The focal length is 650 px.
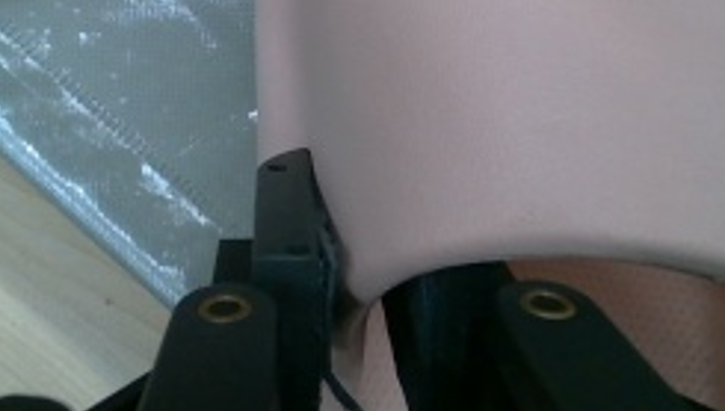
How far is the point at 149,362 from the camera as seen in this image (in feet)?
1.090

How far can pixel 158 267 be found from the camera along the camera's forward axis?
0.495 feet

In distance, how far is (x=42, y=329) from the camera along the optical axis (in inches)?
12.72

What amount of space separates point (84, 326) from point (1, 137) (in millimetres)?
207

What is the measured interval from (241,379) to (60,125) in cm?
11.3

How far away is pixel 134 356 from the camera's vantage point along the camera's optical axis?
13.02 inches

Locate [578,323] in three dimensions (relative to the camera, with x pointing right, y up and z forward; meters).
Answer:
(0.022, -0.012, 0.072)

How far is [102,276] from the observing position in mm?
328

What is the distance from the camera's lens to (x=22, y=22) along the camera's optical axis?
149 millimetres

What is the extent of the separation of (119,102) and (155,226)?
0.106 feet

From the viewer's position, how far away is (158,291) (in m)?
0.151

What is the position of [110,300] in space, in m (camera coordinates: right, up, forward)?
(-0.132, -0.050, 0.329)

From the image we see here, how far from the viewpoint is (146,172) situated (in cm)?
15.3

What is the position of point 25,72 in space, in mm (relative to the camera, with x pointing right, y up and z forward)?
(-83, 33, 148)

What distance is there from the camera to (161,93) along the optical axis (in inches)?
6.11

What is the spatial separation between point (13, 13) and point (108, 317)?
0.214 metres
